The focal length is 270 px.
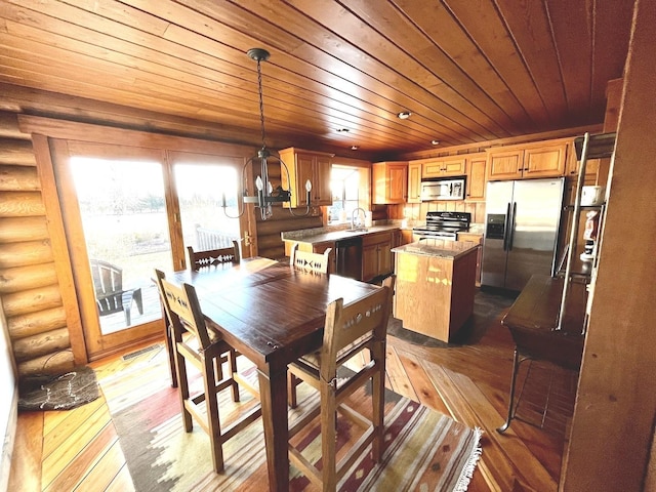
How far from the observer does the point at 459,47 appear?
165 cm

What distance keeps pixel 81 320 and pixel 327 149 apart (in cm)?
379

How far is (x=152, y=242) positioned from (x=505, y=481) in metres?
3.48

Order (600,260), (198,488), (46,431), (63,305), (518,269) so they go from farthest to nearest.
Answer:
(518,269) → (63,305) → (46,431) → (198,488) → (600,260)

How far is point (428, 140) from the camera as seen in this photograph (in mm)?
4332

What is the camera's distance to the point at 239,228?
3521 mm

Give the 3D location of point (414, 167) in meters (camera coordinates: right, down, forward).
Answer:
(1.63, -1.48, 5.09)

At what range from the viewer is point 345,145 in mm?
4547

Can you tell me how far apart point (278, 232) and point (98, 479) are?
2.93 metres

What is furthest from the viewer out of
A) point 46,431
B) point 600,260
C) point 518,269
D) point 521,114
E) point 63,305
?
point 518,269

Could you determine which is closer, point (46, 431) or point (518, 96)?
point (46, 431)

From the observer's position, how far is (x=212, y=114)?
282cm

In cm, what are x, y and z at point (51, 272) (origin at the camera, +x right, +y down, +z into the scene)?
(-240, 23, 234)

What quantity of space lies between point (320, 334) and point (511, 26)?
1926 mm

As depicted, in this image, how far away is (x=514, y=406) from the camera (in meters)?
1.94

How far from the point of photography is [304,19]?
4.52 feet

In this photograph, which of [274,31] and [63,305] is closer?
[274,31]

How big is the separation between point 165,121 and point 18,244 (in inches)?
64.3

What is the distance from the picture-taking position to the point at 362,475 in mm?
1508

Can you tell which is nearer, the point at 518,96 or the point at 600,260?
the point at 600,260

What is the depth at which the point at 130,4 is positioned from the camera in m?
1.23

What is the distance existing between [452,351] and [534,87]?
2.46 meters

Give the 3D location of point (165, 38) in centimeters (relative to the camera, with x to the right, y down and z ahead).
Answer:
(-90, -115, 149)
